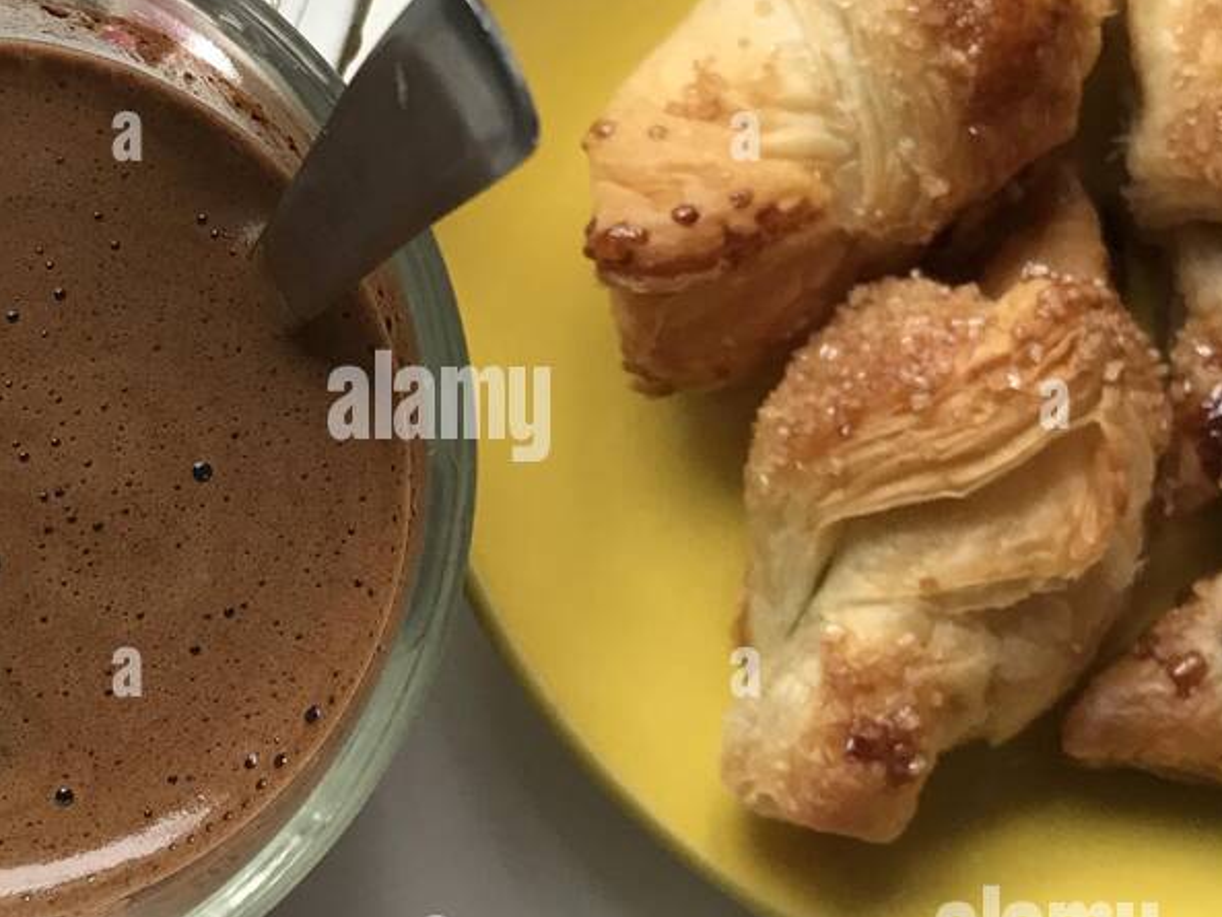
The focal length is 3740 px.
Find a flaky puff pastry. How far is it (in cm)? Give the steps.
Position in the image: (938, 522)
Edges: (794, 819), (1087, 200)
Apparent size = sqrt((1087 - 794)^2 + (819 - 200)^2) = 685 px
Real size: about 6.0 cm
Distance = focal length * real size / apparent size = 3740 * 6.0 / 685 = 32.8 cm
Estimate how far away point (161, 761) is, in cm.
31.3
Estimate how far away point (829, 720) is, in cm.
32.7
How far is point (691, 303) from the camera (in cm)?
33.0
